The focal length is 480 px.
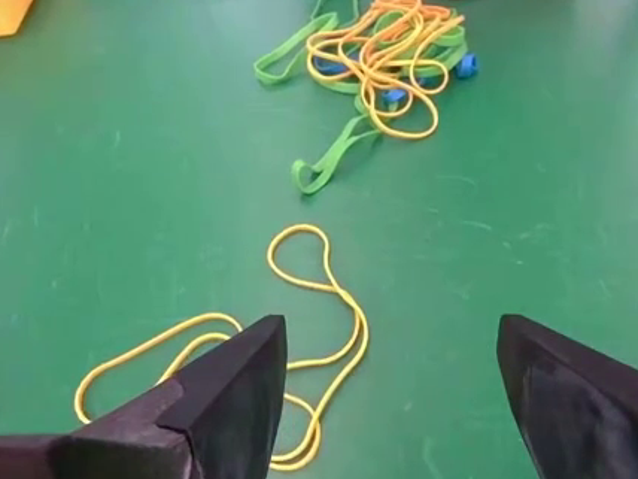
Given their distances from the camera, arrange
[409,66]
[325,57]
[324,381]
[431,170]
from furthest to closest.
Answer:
[325,57] → [409,66] → [431,170] → [324,381]

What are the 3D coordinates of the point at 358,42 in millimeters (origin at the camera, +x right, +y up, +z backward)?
(28, 135, -334)

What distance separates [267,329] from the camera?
0.097 meters

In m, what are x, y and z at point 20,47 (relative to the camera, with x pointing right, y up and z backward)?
(-0.243, 0.156, -0.410)

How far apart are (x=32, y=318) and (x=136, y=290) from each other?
0.057 m

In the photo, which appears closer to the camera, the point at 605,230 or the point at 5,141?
the point at 605,230

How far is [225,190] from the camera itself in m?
0.295

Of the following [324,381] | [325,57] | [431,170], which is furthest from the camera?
[325,57]

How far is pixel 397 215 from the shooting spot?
0.879 feet

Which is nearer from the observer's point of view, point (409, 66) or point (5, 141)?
point (409, 66)

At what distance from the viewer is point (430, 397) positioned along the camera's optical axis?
0.210 metres

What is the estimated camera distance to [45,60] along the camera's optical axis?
395 mm

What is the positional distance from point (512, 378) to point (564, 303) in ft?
0.504

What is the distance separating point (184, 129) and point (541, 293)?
244 millimetres

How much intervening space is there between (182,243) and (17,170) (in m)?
0.141

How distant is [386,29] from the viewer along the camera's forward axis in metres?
0.326

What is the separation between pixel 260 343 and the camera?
0.088m

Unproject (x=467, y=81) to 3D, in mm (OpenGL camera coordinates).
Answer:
(100, 106, -321)

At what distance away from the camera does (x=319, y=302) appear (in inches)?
9.62

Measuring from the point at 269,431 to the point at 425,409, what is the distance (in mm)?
136

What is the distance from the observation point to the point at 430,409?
0.208 meters

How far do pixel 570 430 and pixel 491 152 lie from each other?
9.21 inches

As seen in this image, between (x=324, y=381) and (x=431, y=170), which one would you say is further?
(x=431, y=170)
